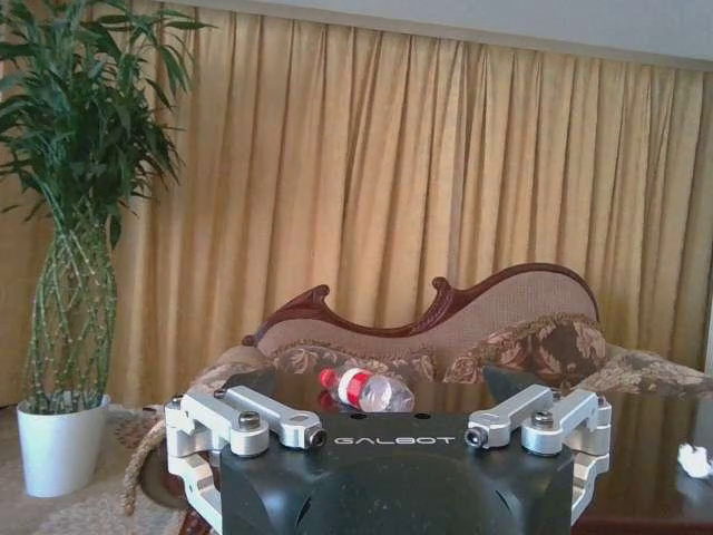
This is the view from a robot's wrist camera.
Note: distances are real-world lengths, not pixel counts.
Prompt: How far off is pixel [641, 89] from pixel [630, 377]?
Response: 2.0 metres.

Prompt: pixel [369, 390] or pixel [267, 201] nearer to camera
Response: Pixel [369, 390].

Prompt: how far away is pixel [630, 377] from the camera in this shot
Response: 1.6 metres.

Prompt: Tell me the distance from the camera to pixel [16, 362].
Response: 2.4 metres.

